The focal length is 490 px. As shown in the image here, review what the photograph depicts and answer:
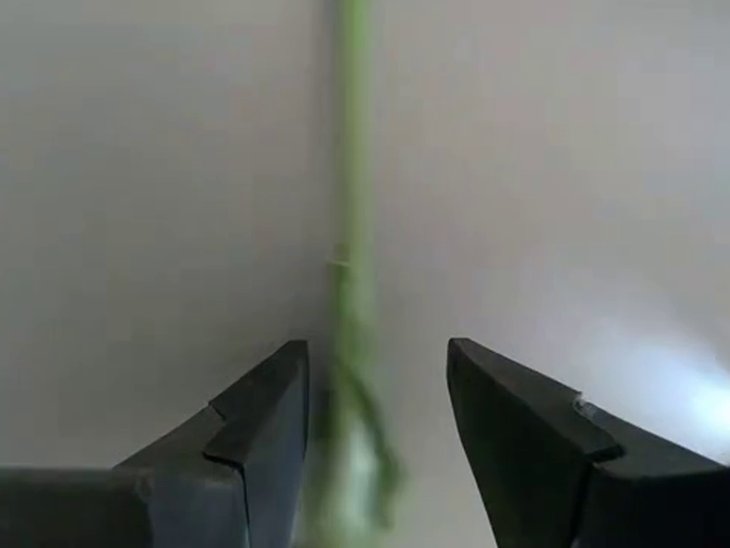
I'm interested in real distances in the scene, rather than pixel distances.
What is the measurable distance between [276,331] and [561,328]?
9.6 centimetres

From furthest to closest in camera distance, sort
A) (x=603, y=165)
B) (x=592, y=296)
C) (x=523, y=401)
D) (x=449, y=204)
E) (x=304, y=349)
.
(x=592, y=296) → (x=603, y=165) → (x=449, y=204) → (x=304, y=349) → (x=523, y=401)

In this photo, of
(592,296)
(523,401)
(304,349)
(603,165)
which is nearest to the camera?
(523,401)

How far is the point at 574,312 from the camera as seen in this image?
15.8 cm

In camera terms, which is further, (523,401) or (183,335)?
(183,335)

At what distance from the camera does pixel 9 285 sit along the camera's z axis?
78mm

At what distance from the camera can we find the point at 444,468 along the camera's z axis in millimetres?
160

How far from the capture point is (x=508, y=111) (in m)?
0.114

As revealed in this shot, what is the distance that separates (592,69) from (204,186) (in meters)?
0.095

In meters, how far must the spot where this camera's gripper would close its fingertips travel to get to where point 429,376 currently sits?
0.034

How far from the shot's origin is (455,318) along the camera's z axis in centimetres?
13.4

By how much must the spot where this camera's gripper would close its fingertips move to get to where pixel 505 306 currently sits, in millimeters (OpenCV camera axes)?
(37, -11, 32)

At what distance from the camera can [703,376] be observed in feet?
0.733

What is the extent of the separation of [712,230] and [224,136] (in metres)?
0.171

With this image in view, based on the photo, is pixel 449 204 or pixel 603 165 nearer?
pixel 449 204

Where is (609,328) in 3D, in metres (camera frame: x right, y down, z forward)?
(0.082, 0.018, 0.172)

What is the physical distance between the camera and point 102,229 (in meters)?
0.082

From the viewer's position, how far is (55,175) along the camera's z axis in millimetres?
75

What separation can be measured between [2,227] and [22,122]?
0.057 ft

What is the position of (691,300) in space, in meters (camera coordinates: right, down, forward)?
(0.120, 0.010, 0.190)

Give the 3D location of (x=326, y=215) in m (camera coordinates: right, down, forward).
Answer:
(-0.008, -0.012, 0.102)

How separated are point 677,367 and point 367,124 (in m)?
0.181

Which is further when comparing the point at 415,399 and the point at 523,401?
the point at 415,399

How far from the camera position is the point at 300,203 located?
0.323 feet

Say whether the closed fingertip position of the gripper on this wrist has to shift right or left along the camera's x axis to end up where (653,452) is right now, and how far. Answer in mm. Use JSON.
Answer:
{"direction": "right", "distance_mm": 32}

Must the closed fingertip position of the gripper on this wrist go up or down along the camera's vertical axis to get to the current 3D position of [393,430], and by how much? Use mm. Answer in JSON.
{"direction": "down", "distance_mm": 24}
